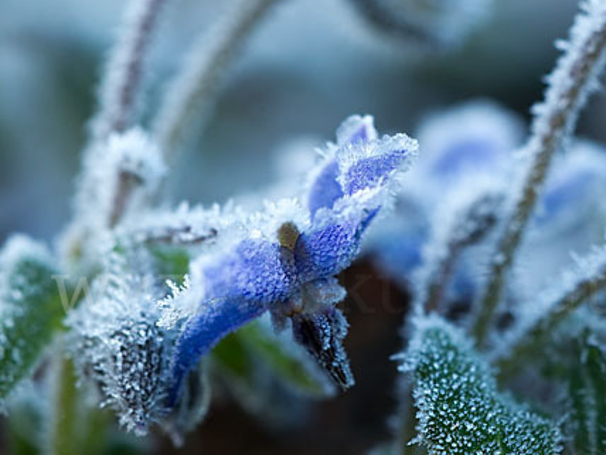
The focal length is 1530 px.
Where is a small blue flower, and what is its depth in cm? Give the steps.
Location: (292, 255)
Endpoints: (170, 403), (405, 136)
Size in the image = √((405 − 170)² + (403 − 136)²) = 356 px
Real size ≈ 2.3 cm
Depth = focal length × real size ÷ size in the image = 1530 × 2.3 ÷ 356 = 9.9 cm
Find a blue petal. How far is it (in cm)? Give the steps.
Location: (231, 299)
Endpoints: (169, 404), (278, 244)
Size in the image = √((278 − 169)² + (404 − 244)²) = 194 px
Real size ≈ 1.3 cm
Depth = focal length × real size ÷ size in the image = 1530 × 1.3 ÷ 194 = 10.3 cm
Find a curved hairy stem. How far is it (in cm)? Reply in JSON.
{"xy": [554, 135], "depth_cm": 12.1}
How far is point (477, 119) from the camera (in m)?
0.165
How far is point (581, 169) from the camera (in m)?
0.149
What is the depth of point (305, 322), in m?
0.102
